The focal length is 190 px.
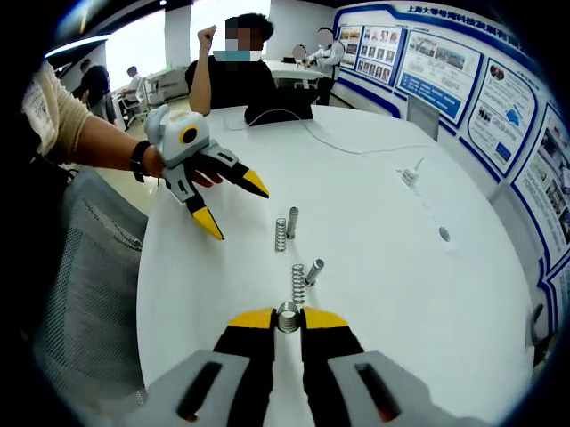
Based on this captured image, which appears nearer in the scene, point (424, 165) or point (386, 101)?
point (424, 165)

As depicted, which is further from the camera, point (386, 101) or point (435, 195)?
point (386, 101)

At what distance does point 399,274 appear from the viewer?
0.840 ft

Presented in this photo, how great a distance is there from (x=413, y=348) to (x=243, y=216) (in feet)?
1.12

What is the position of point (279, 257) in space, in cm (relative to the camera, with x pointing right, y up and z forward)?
(-1.3, -5.3, 26.1)

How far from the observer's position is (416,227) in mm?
322

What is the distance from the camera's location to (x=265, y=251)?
264mm

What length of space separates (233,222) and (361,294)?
0.721ft

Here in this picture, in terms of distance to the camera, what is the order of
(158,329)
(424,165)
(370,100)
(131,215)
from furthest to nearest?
(370,100) > (424,165) > (131,215) > (158,329)

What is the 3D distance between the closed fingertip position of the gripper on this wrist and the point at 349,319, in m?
0.13

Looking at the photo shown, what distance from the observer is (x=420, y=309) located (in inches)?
8.59

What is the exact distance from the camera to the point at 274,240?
0.911ft

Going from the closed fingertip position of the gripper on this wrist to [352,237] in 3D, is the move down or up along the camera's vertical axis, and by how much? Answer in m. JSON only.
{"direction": "up", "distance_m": 0.032}

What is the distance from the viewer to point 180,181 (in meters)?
0.22

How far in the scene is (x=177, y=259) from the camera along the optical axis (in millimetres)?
239

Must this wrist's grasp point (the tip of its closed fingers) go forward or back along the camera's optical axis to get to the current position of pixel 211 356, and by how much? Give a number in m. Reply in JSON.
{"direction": "back", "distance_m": 0.075}

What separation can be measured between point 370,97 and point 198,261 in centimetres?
335.7

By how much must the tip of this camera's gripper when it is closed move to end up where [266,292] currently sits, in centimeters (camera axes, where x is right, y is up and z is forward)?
(-3.2, -3.1, 10.2)

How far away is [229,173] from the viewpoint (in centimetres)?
25.8

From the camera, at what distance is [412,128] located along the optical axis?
759 mm

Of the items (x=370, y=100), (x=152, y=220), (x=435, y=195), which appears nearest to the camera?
(x=152, y=220)

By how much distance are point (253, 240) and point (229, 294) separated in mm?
88

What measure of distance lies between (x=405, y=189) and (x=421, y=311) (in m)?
0.30

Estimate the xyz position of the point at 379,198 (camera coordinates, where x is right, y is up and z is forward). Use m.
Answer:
(0.190, 0.044, 0.359)

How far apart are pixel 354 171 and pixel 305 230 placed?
0.21 metres

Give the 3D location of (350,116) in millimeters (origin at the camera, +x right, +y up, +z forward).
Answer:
(254, 422, 660)

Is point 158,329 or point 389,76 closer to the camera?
point 158,329
